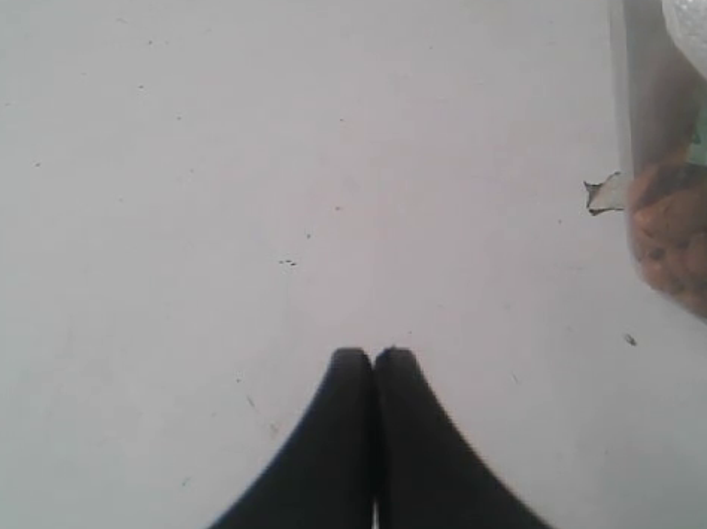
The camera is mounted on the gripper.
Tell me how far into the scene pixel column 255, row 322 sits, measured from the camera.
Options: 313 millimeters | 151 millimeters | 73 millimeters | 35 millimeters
313 millimeters
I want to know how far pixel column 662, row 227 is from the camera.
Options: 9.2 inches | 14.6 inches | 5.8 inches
9.2 inches
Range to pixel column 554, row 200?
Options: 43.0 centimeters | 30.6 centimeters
30.6 centimeters
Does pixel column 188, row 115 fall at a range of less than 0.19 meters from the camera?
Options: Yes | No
No
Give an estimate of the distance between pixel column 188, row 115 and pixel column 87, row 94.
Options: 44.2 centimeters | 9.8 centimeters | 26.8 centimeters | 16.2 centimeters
9.8 centimeters
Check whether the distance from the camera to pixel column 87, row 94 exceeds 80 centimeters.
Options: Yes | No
No
